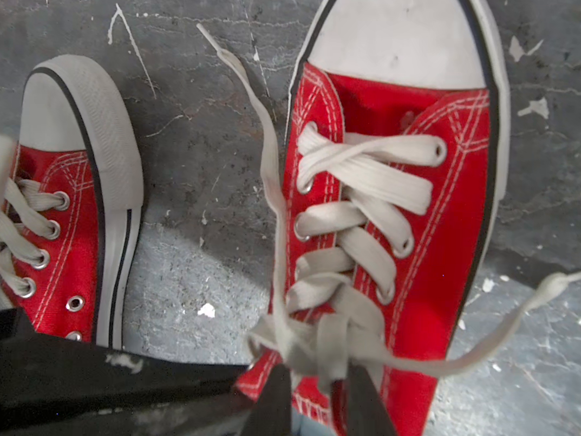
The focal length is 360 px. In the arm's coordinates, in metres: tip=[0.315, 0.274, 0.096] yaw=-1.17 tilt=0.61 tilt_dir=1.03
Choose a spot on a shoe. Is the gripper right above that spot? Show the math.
Shoe: pixel (61, 259)
Where the gripper would land: (335, 366)
Error right in the picture ~ -0.173 m
Error up in the picture ~ 0.008 m
Picture right, in the arm's axes = (cos(yaw), sin(yaw)) = (cos(-1.17), sin(-1.17)) = (0.390, -0.921)
Picture up, in the arm's axes = (-sin(yaw), cos(yaw)) = (0.921, 0.390)
Move = error right * picture right + error up * picture up = -0.173 * (0.390, -0.921) + 0.008 * (0.921, 0.390) = (-0.060, 0.162) m
New position = tip + move = (0.315, 0.274) + (-0.060, 0.162) = (0.255, 0.436) m
Distance to move = sqrt((-0.060)**2 + 0.162**2) = 0.173 m
Lined up (within 0.02 m)? 0.173 >= 0.02, so no
